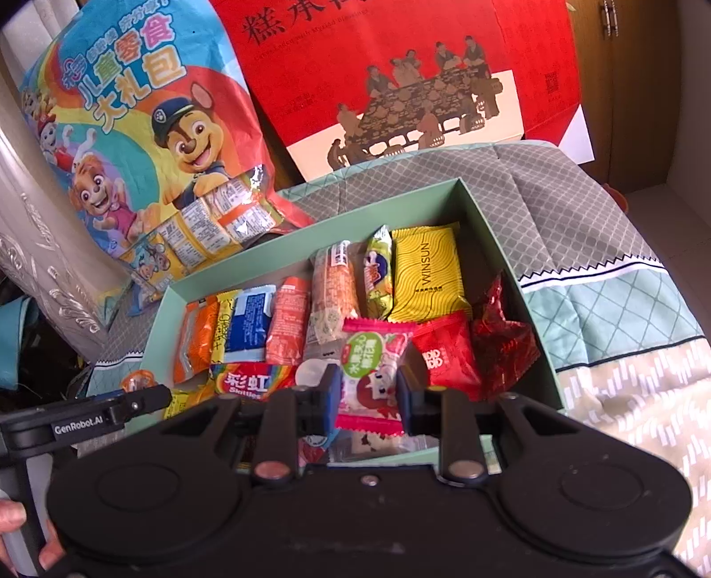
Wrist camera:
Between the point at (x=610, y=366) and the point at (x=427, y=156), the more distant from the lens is the point at (x=427, y=156).
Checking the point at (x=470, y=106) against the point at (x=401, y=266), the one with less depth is the point at (x=401, y=266).
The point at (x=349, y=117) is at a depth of 0.417 m.
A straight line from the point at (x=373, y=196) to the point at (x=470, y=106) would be 0.204 m long.
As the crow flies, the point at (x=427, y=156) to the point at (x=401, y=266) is 0.217 m.
